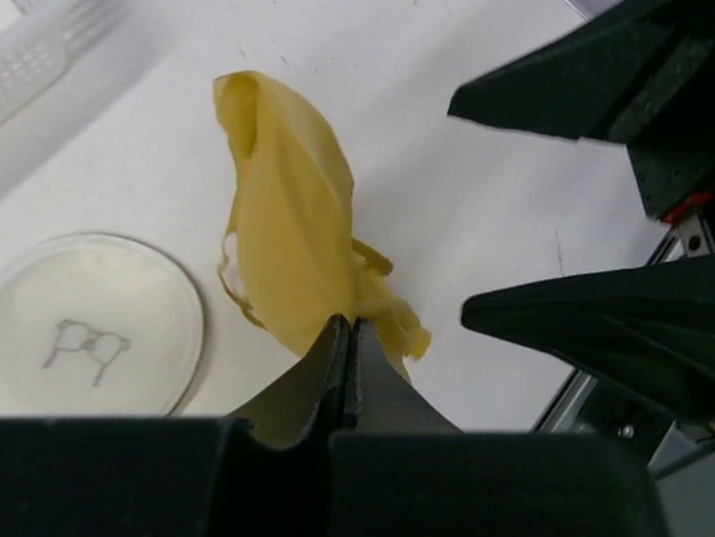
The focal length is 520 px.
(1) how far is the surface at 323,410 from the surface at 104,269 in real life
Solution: About 371 mm.
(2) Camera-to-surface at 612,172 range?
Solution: About 497 mm.
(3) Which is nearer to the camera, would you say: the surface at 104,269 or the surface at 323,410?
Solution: The surface at 323,410.
